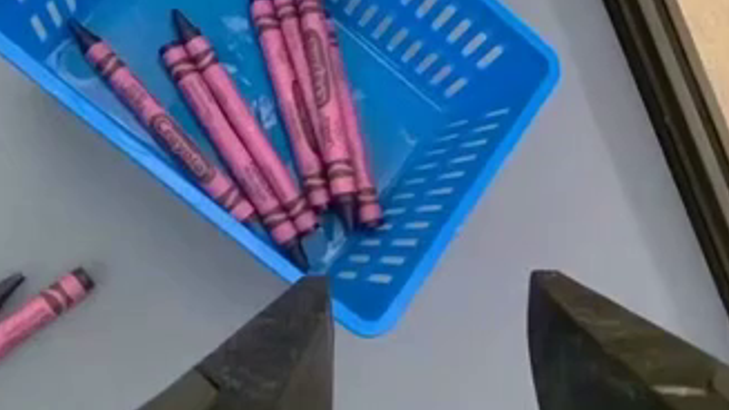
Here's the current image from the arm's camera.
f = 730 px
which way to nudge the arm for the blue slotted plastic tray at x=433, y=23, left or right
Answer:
Right
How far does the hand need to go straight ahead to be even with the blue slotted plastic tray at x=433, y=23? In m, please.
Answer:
Roughly 0.162 m
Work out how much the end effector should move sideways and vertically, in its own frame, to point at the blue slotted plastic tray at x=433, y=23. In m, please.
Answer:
0.016 m to the right, 0.022 m up
